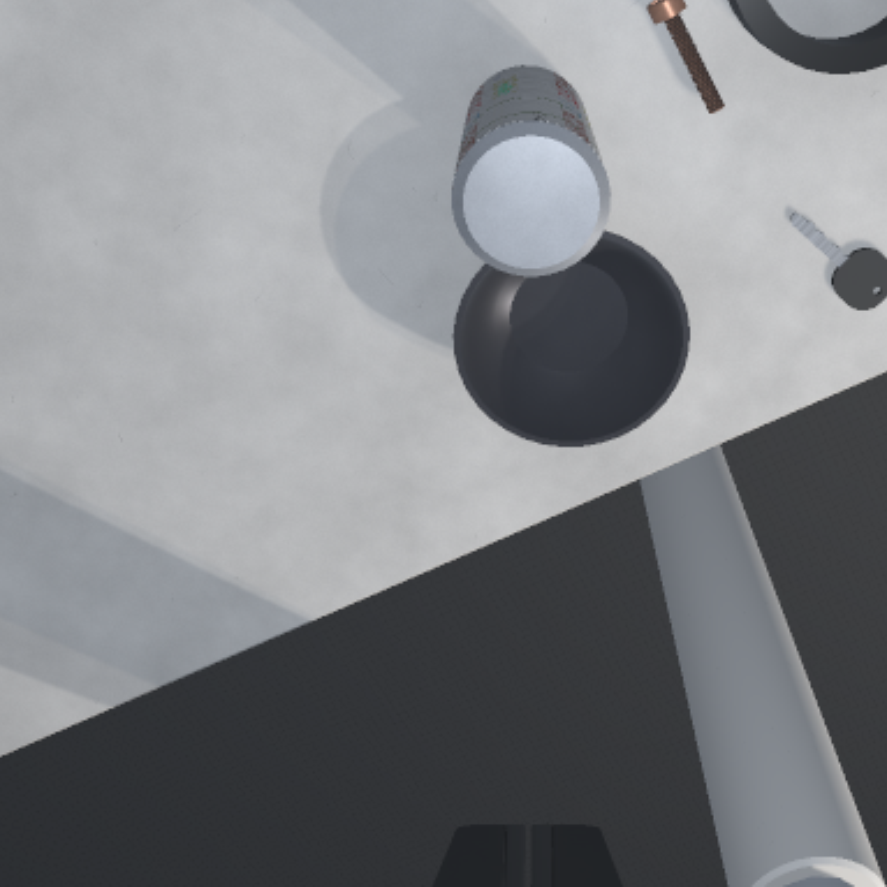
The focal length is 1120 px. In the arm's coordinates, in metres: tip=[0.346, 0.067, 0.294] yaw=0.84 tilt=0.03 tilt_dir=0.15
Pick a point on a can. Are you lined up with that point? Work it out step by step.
Can: pixel (529, 174)
Spot straight below the gripper: (517, 199)
Gap right in the image ≈ 0.005 m
Gap up in the image ≈ 0.008 m
Image right, in the arm's axes = (cos(yaw), sin(yaw)) = (cos(0.84), sin(0.84)) = (0.667, 0.745)
Image up, in the arm's axes = (-sin(yaw), cos(yaw)) = (-0.745, 0.667)
Move = gap right × image right + gap up × image up = 0.005 × (0.667, 0.745) + 0.008 × (-0.745, 0.667) = (-0.003, 0.009) m
Goal = tip + move = (0.346, 0.067) + (-0.003, 0.009) = (0.343, 0.076) m
Length of the move = √((-0.003)² + 0.009²) = 0.009 m
Lined up (within 0.02 m)? 0.009 < 0.02, so yes
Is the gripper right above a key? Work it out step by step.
Key: pixel (853, 269)
Spot straight below the gripper: (517, 199)
Gap right in the image ≈ 0.157 m
Gap up in the image ≈ -0.067 m
Image right, in the arm's axes = (cos(yaw), sin(yaw)) = (cos(0.84), sin(0.84)) = (0.667, 0.745)
Image up, in the arm's axes = (-sin(yaw), cos(yaw)) = (-0.745, 0.667)
Move = gap right × image right + gap up × image up = 0.157 × (0.667, 0.745) + (-0.067) × (-0.745, 0.667) = (0.155, 0.072) m
Goal = tip + move = (0.346, 0.067) + (0.155, 0.072) = (0.501, 0.139) m
Length of the move = √(0.155² + 0.072²) = 0.171 m
Lined up (within 0.02 m)? 0.171 ≥ 0.02, so no
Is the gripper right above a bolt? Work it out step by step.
Bolt: pixel (686, 47)
Spot straight below the gripper: (517, 199)
Gap right in the image ≈ 0.073 m
Gap up in the image ≈ 0.034 m
Image right, in the arm's axes = (cos(yaw), sin(yaw)) = (cos(0.84), sin(0.84)) = (0.667, 0.745)
Image up, in the arm's axes = (-sin(yaw), cos(yaw)) = (-0.745, 0.667)
Move = gap right × image right + gap up × image up = 0.073 × (0.667, 0.745) + 0.034 × (-0.745, 0.667) = (0.023, 0.077) m
Goal = tip + move = (0.346, 0.067) + (0.023, 0.077) = (0.369, 0.144) m
Length of the move = √(0.023² + 0.077²) = 0.080 m
Lined up (within 0.02 m)? 0.080 ≥ 0.02, so no
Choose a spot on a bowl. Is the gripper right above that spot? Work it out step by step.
Bowl: pixel (573, 346)
Spot straight below the gripper: (517, 199)
Gap right in the image ≈ 0.028 m
Gap up in the image ≈ -0.104 m
Image right, in the arm's axes = (cos(yaw), sin(yaw)) = (cos(0.84), sin(0.84)) = (0.667, 0.745)
Image up, in the arm's axes = (-sin(yaw), cos(yaw)) = (-0.745, 0.667)
Move = gap right × image right + gap up × image up = 0.028 × (0.667, 0.745) + (-0.104) × (-0.745, 0.667) = (0.096, -0.049) m
Goal = tip + move = (0.346, 0.067) + (0.096, -0.049) = (0.442, 0.018) m
Length of the move = √(0.096² + (-0.049)²) = 0.108 m
Lined up (within 0.02 m)? 0.108 ≥ 0.02, so no
